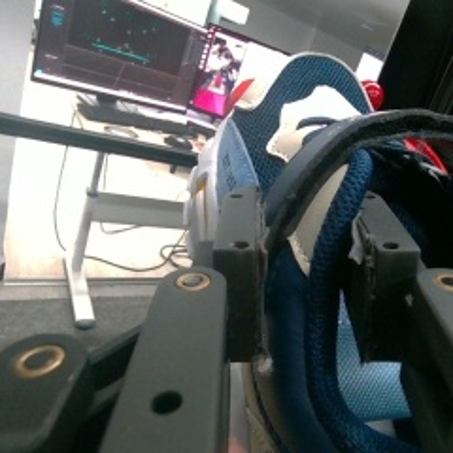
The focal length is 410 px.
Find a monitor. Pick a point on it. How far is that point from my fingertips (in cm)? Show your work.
Where the fingertips would meet: pixel (309, 233), depth ≈ 11.2 cm
Monitor: pixel (116, 50), depth ≈ 145.1 cm
Ahead = object depth − fingertip depth = 145.1 − 11.2 = 133.9 cm
Right of the fingertips ≈ -56.9 cm
Down from the fingertips ≈ -63.1 cm
Total distance = √(ahead² + right² + down²) = √(133.9² + (-56.9)² + (-63.1)²) = 158.6 cm
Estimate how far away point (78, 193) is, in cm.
172.9
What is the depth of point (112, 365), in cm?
7.0
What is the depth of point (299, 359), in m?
0.10
